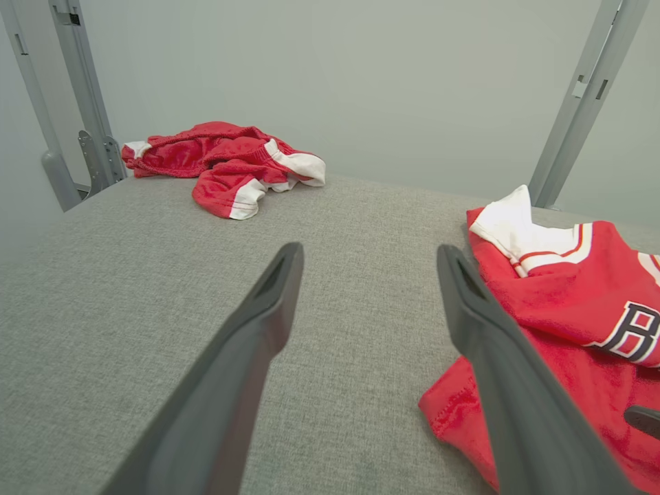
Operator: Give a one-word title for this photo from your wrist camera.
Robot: Laundry
Operator: Can you tell me which is farther away, the point at (529, 73) or the point at (298, 463)?
Robot: the point at (529, 73)
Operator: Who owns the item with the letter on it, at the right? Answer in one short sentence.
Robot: I can't tell from the photo who owns it.
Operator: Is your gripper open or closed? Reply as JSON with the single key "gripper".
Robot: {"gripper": "open"}
Operator: Give the depth of the garment at pixel (603, 309) relative to the camera. (Unit: mm)
Robot: about 211 mm
Operator: What's the camera's distance to the point at (392, 269), in mm?
Robot: about 276 mm
